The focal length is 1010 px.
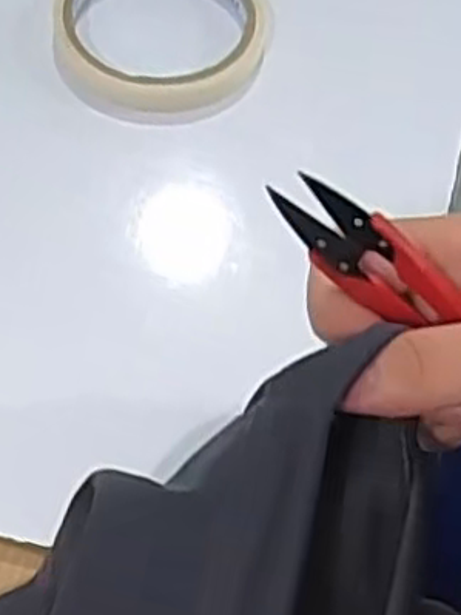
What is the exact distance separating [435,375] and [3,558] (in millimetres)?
178

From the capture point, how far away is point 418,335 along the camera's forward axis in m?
0.252

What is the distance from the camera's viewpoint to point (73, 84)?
0.435 meters

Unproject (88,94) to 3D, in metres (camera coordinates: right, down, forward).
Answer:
(-0.061, -0.091, 0.433)

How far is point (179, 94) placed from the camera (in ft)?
1.416

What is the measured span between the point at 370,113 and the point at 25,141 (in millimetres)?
1535

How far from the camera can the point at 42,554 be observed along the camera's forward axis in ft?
1.142

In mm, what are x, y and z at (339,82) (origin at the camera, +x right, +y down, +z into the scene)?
(204, -420, 1874)

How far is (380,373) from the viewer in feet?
0.818

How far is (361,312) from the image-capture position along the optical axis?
269mm

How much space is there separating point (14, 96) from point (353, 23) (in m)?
1.396

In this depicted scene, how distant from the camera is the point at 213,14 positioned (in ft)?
1.551

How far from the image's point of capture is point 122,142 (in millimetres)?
429

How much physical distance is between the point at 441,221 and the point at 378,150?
1.674 meters

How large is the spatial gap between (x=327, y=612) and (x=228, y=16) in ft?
0.974

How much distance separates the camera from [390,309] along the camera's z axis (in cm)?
27.2

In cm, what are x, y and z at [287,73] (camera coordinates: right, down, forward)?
(10.6, -43.4, 185.9)

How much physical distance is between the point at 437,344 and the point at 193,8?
0.910 ft
